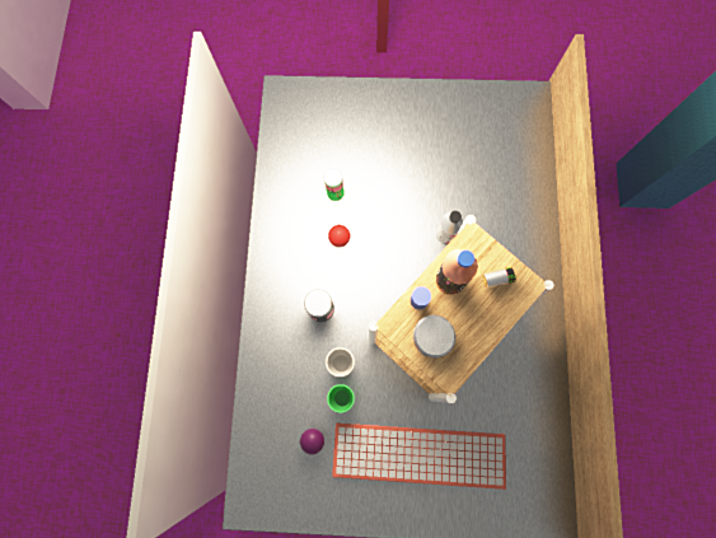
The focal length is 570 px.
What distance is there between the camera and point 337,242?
155.8cm

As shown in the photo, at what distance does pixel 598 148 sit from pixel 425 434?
1.600 metres

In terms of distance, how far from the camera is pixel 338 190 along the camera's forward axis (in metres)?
1.549

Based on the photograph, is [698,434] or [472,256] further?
[698,434]

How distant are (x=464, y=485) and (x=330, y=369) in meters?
0.440

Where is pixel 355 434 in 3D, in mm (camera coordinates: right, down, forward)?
(-7, 422, 1487)

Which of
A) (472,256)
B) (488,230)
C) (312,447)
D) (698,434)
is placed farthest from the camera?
(698,434)

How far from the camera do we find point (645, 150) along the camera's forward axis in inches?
85.22

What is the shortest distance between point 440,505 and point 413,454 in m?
0.137

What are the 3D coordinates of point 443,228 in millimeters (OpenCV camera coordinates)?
(223, -107, 1492)

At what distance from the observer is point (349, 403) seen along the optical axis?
149.2 centimetres

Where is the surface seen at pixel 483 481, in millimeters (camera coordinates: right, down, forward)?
(312, 527, 1459)

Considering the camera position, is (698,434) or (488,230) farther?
(698,434)

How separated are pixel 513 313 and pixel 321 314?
48.9cm

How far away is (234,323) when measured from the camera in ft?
6.882

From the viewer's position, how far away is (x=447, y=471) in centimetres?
146.6

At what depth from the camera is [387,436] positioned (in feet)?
4.871

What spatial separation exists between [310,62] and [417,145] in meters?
1.132

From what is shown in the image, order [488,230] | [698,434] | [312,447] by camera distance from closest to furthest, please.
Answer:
[312,447] → [488,230] → [698,434]

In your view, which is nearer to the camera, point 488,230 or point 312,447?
point 312,447

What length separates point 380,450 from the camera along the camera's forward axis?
1.478 m

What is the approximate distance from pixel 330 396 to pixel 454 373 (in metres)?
0.394

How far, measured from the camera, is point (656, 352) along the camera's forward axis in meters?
2.264
